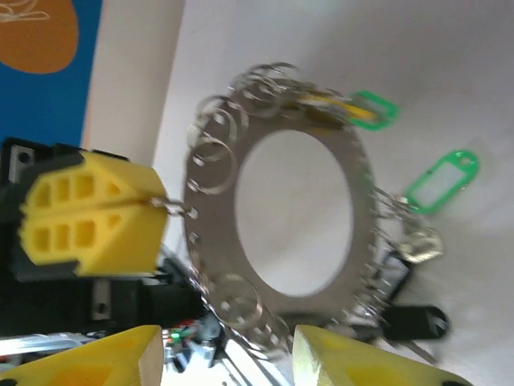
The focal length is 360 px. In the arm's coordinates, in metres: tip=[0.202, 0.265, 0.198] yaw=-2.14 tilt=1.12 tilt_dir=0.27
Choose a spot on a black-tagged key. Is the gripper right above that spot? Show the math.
Black-tagged key: pixel (412, 322)
Where the gripper would land: (513, 312)
Offset right in the image ≈ -0.054 m
Offset up in the image ≈ -0.011 m
Image right, in the arm's axes = (cos(yaw), sin(yaw)) = (cos(-2.14), sin(-2.14)) = (-0.539, -0.842)
Image up, in the arm's axes = (-sin(yaw), cos(yaw)) = (0.842, -0.539)
Move = offset right × image right + offset up × image up = -0.054 × (-0.539, -0.842) + (-0.011) × (0.842, -0.539) = (0.020, 0.051) m
New position = tip + move = (0.202, 0.265) + (0.020, 0.051) = (0.222, 0.316) m
Length of the move = √(0.020² + 0.051²) = 0.055 m
Lined up (within 0.02 m)? 0.055 ≥ 0.02, so no
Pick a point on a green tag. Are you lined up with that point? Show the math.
Green tag: pixel (456, 169)
Where the gripper would land: (513, 312)
Offset right in the image ≈ -0.019 m
Offset up in the image ≈ 0.087 m
Image right, in the arm's axes = (cos(yaw), sin(yaw)) = (cos(-2.14), sin(-2.14)) = (-0.539, -0.842)
Image up, in the arm's axes = (-sin(yaw), cos(yaw)) = (0.842, -0.539)
Move = offset right × image right + offset up × image up = -0.019 × (-0.539, -0.842) + 0.087 × (0.842, -0.539) = (0.083, -0.031) m
New position = tip + move = (0.202, 0.265) + (0.083, -0.031) = (0.285, 0.234) m
Length of the move = √(0.083² + (-0.031)²) = 0.089 m
Lined up (within 0.02 m)? 0.089 ≥ 0.02, so no
